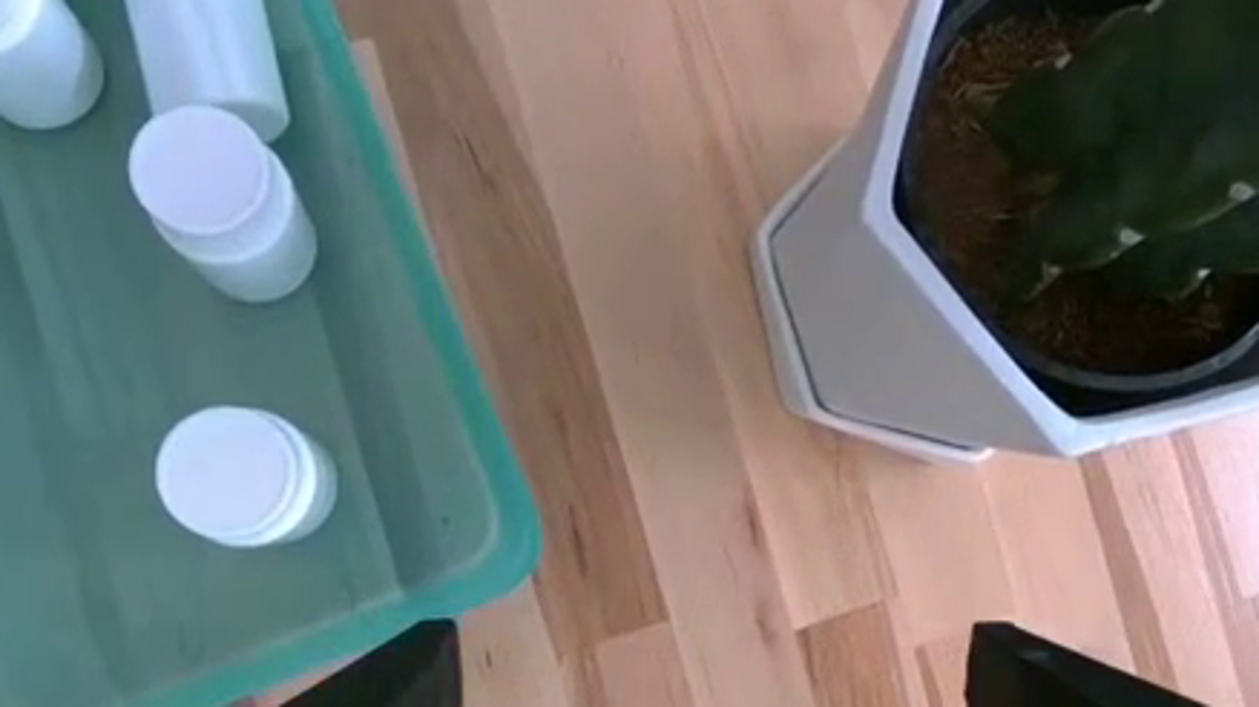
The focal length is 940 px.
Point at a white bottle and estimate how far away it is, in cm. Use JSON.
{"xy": [225, 24], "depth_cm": 28.5}
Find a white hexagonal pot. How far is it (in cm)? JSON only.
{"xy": [901, 375], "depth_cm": 26.2}
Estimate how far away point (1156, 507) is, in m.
0.38
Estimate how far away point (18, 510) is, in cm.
30.4
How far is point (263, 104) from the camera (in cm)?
29.2
